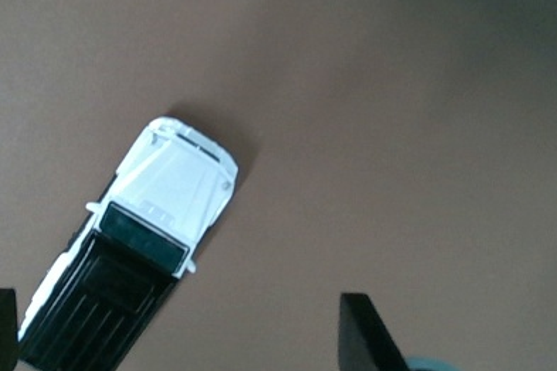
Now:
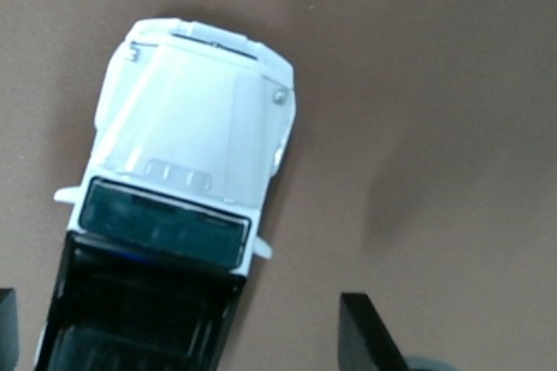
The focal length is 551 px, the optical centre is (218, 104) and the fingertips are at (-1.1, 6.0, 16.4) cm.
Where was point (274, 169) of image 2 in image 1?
[211, 222]
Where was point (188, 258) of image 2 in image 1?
[152, 261]
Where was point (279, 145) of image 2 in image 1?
[218, 210]
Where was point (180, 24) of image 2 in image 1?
[183, 127]
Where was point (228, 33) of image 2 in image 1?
[208, 140]
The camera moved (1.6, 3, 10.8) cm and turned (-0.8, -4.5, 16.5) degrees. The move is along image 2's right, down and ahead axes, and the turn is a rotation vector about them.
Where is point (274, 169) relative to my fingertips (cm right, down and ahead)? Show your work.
Same point in image 1: (211, 222)
Lens distortion: small
Corrected for the turn = (211, 222) rotated by (0.8, 4.5, -16.5) degrees = (286, 206)
Disparity in y = 206 − 169 = 37 px
Pixels from centre = 206 − 104 = 102 px
Depth = (focal length × move down − pixels from centre × move ahead) / disparity = (551 × 3 − 102 × 10.8) / 37 = (1653 − 1101.6) / 37 = 551.4 / 37 = 14.9 cm
Right of the camera = (x − centre x) × depth / focal length = (274 − 218) × 14.9 / 551 = 1.5 cm
Down from the camera = (y − centre y) × depth / focal length = (169 − 104) × 14.9 / 551 = 1.8 cm
From the fingertips = (right, down, depth) − fingertips = (1.5, 1.8, 14.9) − (-1.1, 6.0, 16.4) = (2.6, -4.2, -1.5) cm
Between the fingers? no
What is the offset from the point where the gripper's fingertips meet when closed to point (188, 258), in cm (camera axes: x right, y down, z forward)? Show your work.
Same point in image 1: (152, 261)
Lens distortion: small
Corrected for the turn = (152, 261) rotated by (0.8, 4.5, -16.5) degrees = (241, 258)
Disparity in x = 241 − 188 = 53 px
Pixels from centre = 241 − 218 = 23 px
Depth = (focal length × move right − pixels from centre × move ahead) / disparity = (551 × 1.6 − 23 × 10.8) / 53 = (881.6 − 248.4) / 53 = 633.2 / 53 = 11.9 cm
Right of the camera = (x − centre x) × depth / focal length = (188 − 218) × 11.9 / 551 = -0.6 cm
Down from the camera = (y − centre y) × depth / focal length = (258 − 104) × 11.9 / 551 = 3.3 cm
From the fingertips = (right, down, depth) − fingertips = (-0.6, 3.3, 11.9) − (-1.1, 6.0, 16.4) = (0.5, -2.7, -4.5) cm
Between the fingers? no
